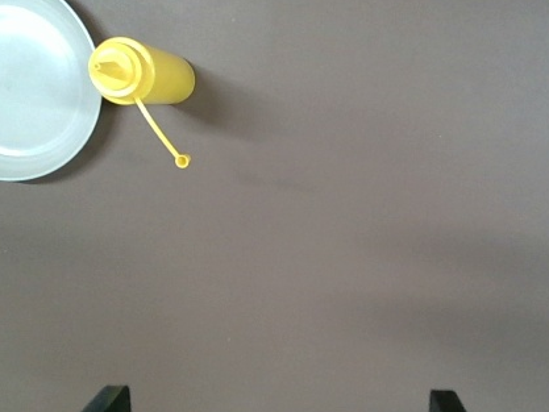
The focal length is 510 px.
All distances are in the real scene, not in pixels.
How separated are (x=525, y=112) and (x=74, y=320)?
20.96 inches

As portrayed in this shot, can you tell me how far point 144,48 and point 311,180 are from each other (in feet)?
0.709

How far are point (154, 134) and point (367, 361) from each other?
33.8 centimetres

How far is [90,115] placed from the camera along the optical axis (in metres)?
0.513

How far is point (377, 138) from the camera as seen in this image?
51.2 centimetres

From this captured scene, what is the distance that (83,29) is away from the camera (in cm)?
48.6

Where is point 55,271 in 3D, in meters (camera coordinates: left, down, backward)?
(0.236, 0.072, -0.573)

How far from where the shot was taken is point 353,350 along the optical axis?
1.853 feet

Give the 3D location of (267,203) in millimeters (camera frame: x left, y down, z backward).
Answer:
(6, -3, -537)

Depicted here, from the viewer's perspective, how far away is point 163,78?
42.4cm

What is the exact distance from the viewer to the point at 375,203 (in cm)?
52.7

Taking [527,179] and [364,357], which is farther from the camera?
[364,357]

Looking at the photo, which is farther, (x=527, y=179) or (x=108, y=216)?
(x=108, y=216)

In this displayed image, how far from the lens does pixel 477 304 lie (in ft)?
1.777

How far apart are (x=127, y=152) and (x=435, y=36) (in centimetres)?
33.0

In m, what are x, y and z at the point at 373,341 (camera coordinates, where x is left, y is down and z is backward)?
(-0.111, 0.152, -0.561)

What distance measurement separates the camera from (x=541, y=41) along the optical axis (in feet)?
1.576

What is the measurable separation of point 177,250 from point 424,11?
35.1 centimetres

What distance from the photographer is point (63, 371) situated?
0.598 metres

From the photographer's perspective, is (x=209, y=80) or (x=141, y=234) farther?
(x=141, y=234)

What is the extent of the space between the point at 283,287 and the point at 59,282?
24.5cm
